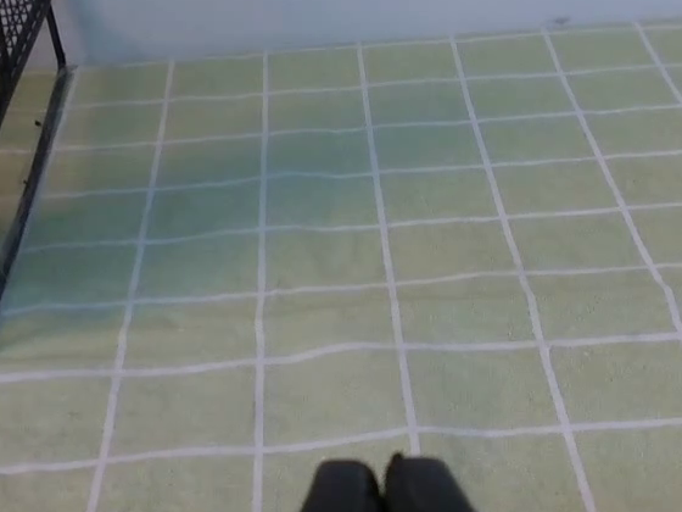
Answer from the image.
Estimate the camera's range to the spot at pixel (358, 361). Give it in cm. About 37.9 centimeters.
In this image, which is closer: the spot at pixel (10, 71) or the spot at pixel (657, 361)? The closer one is the spot at pixel (657, 361).
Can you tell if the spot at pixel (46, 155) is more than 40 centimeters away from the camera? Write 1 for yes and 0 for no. 1
